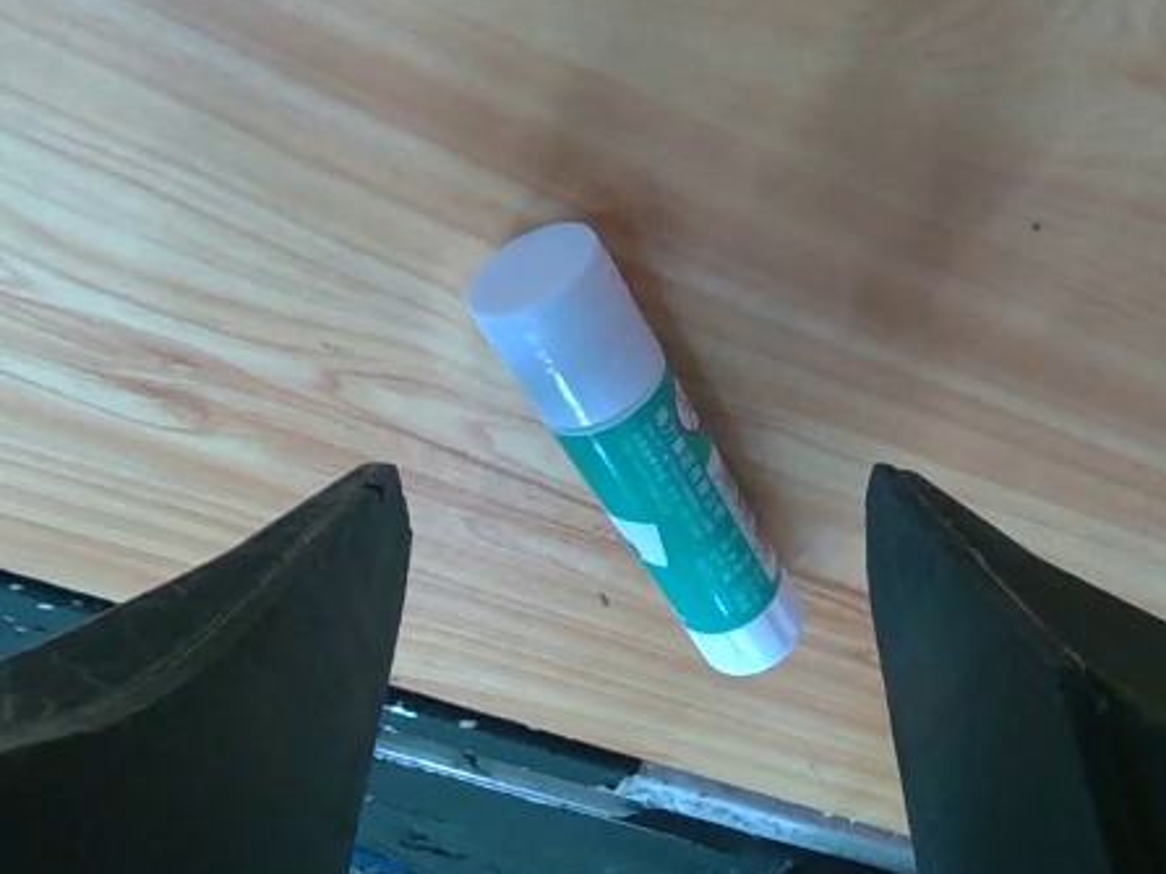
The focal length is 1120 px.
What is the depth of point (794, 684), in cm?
22.1
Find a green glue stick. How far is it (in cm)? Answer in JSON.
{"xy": [567, 332], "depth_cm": 14.5}
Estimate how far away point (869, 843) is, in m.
0.26
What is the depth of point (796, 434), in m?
0.18
